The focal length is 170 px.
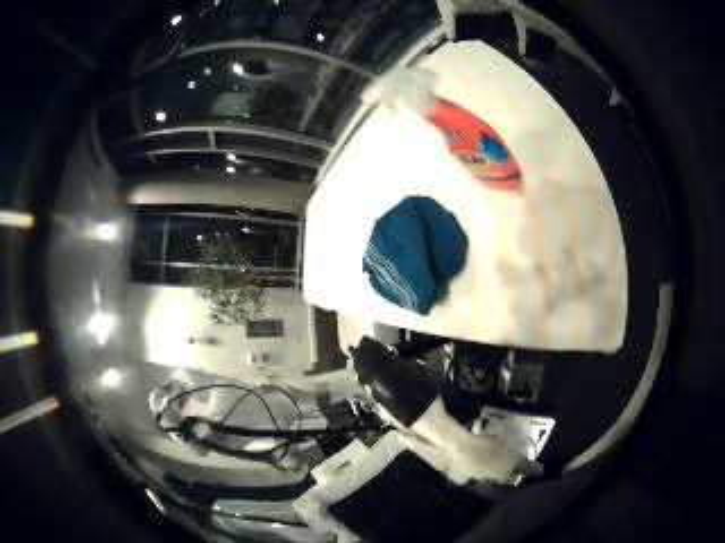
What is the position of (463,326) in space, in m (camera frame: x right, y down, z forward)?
(0.217, 0.126, 0.320)

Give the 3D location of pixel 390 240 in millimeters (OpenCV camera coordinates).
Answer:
(70, -59, 383)

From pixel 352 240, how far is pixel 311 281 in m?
0.691

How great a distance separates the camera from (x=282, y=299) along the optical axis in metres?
3.379

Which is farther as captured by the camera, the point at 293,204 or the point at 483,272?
the point at 293,204

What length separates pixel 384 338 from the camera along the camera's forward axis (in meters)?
1.157

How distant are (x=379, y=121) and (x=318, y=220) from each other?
817 mm

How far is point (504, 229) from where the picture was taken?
0.258m

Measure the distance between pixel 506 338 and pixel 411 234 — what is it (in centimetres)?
27.5

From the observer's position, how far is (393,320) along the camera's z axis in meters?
0.510

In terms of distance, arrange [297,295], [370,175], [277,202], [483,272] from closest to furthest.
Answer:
[483,272], [370,175], [277,202], [297,295]

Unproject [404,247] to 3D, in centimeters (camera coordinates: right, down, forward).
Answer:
(9.4, -4.1, 35.8)

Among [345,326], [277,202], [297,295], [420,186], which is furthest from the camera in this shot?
[297,295]

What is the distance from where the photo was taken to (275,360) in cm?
301.9

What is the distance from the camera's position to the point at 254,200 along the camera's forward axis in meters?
2.295

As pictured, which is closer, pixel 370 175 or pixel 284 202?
pixel 370 175

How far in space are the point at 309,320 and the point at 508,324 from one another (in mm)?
3723

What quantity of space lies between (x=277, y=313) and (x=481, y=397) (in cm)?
363.3

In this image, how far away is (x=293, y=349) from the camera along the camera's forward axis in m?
3.261

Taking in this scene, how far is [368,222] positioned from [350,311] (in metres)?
0.383

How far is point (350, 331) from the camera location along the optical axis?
1442mm

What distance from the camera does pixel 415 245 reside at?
0.335 meters

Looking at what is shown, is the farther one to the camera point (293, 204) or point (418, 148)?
point (293, 204)
